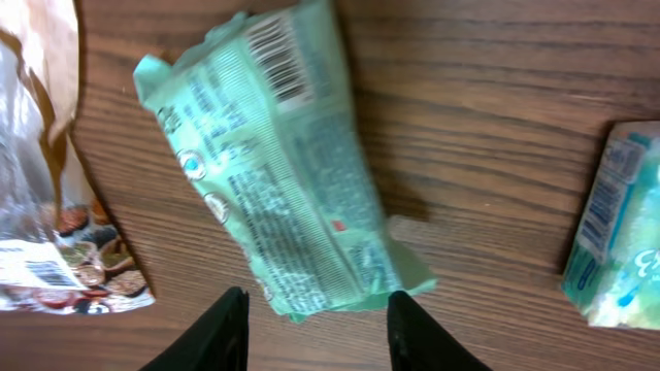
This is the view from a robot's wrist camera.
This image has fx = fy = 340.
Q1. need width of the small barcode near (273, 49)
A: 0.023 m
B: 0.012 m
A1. B

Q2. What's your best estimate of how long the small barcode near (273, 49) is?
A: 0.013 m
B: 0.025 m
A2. B

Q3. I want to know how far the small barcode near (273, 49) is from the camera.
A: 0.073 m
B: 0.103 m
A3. B

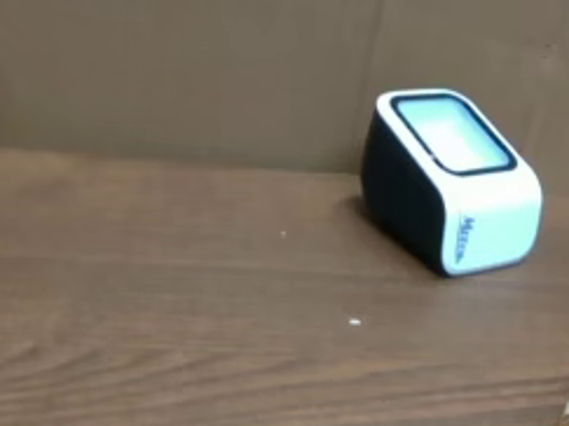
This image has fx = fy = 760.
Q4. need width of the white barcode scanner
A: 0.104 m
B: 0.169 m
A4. A

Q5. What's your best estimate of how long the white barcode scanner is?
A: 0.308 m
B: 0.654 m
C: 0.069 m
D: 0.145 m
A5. D

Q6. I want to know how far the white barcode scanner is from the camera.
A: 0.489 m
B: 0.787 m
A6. A

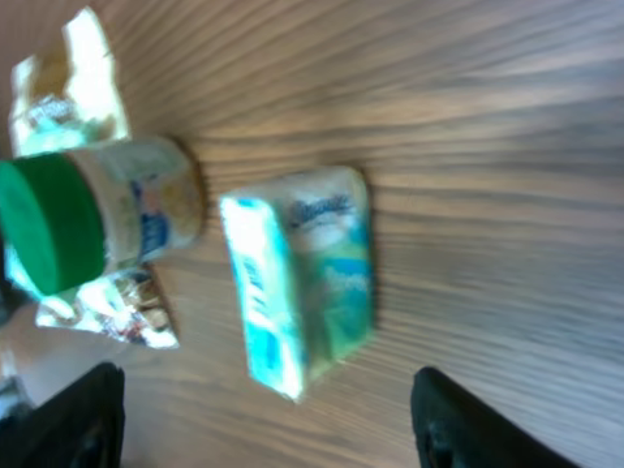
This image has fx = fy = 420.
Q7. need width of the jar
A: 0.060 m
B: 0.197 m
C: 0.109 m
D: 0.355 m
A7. A

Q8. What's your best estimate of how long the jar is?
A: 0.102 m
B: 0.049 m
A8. A

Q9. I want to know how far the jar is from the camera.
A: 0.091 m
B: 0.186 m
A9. B

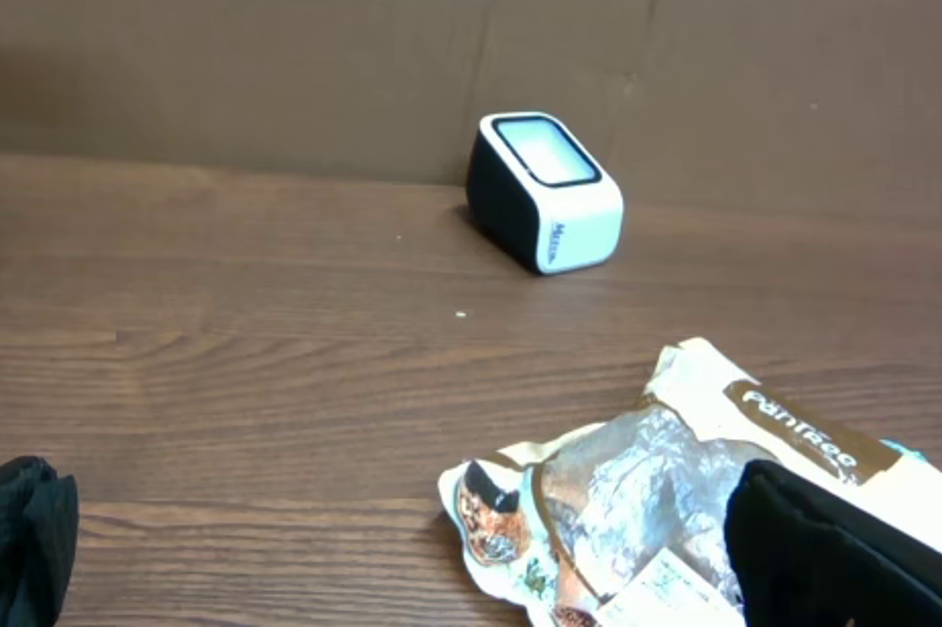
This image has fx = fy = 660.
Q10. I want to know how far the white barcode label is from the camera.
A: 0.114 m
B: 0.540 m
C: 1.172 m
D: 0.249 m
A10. D

